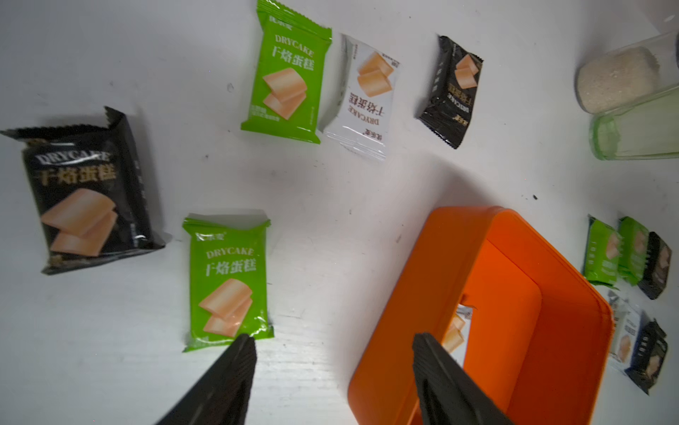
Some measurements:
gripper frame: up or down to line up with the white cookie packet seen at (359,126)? up
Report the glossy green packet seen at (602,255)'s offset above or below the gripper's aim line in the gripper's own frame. down 3.7 inches
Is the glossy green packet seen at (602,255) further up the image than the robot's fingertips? yes
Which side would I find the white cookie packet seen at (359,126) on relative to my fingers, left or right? right
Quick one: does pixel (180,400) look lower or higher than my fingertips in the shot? lower
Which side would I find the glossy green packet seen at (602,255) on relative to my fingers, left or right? right
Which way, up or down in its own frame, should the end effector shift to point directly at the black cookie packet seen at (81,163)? up
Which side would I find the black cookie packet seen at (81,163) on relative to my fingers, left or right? left
